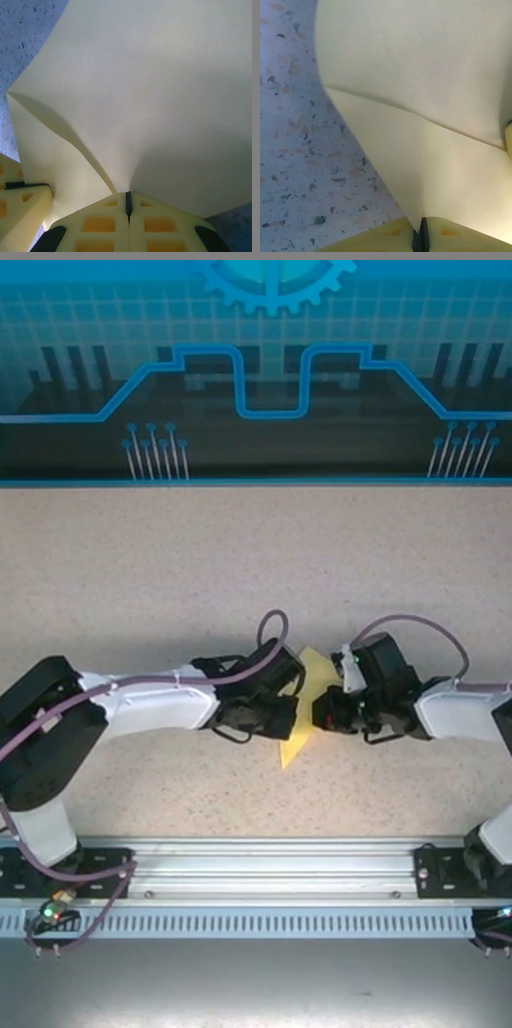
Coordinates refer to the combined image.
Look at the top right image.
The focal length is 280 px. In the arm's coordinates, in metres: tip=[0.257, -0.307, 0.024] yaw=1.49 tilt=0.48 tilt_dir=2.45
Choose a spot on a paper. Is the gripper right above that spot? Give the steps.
Paper: at (475, 63)
Spot straight below the gripper: (412, 217)
Error right in the image: about 0.023 m
Error up in the image: about 0.056 m
Image right, in the arm's axes = (cos(yaw), sin(yaw)) = (cos(1.49), sin(1.49)) = (0.081, 0.997)
Image up, in the arm's axes = (-sin(yaw), cos(yaw)) = (-0.997, 0.081)
Move = error right * image right + error up * image up = 0.023 * (0.081, 0.997) + 0.056 * (-0.997, 0.081) = (-0.054, 0.027) m
New position = tip + move = (0.257, -0.307) + (-0.054, 0.027) = (0.203, -0.280) m
Distance to move = sqrt((-0.054)^2 + 0.027^2) = 0.060 m
Lined up (within 0.02 m)? 0.060 >= 0.02, so no
